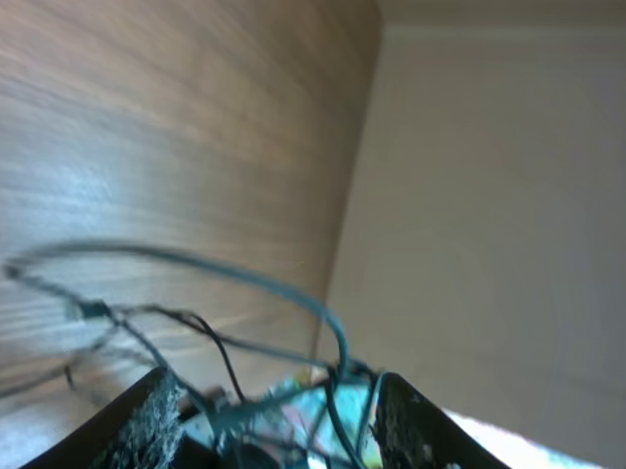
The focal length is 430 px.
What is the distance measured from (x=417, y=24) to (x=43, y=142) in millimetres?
826

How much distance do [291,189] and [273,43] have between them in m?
0.23

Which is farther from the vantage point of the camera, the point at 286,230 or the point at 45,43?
the point at 286,230

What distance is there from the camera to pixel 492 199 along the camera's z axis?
86.6cm

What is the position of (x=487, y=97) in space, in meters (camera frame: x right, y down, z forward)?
(0.343, -0.271, 0.876)

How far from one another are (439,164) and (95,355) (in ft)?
2.41

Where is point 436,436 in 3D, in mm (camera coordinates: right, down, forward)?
(18, 30, 65)

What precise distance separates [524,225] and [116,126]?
2.457 feet

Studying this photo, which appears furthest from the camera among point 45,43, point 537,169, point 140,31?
point 537,169

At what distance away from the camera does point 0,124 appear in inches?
11.14

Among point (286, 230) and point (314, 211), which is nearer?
point (286, 230)

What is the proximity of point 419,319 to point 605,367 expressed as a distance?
1.068 feet

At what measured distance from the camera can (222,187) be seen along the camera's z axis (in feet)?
1.76

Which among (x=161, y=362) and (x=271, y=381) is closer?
(x=161, y=362)

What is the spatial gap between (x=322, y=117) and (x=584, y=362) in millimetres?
643

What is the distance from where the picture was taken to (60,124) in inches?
12.73

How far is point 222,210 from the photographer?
548mm

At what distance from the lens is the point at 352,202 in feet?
3.19

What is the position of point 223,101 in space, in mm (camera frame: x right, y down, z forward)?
(-105, -157, 503)

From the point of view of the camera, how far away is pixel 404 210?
928 millimetres

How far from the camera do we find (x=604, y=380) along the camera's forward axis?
79.3cm

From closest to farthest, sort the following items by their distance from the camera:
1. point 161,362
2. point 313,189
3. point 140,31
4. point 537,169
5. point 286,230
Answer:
point 140,31
point 161,362
point 286,230
point 313,189
point 537,169

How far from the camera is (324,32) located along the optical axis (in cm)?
69.9
